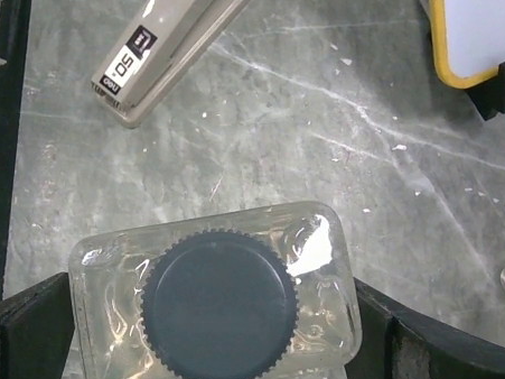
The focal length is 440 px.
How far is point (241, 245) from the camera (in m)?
0.099
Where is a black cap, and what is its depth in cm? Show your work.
Position in the image: (218, 306)
Opposite edges: (142, 309), (297, 309)
Apparent size = 297 − 142 = 155 px
True size ≈ 3.4 cm
Depth = focal length × true size / apparent size = 440 × 3.4 / 155 = 9.7 cm
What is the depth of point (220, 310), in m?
0.097
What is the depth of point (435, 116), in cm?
29.2
